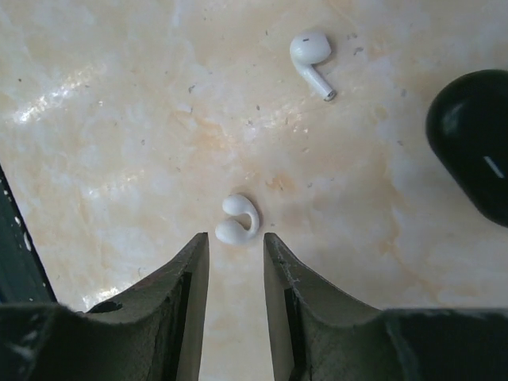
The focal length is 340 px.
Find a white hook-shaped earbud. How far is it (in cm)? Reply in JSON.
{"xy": [238, 220], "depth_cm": 19.7}
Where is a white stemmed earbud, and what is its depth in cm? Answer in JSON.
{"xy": [309, 51], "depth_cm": 15.3}
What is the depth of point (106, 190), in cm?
22.8
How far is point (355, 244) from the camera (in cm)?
17.5
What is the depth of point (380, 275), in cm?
17.4
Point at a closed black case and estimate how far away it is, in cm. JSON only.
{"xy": [504, 147], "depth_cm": 12.4}
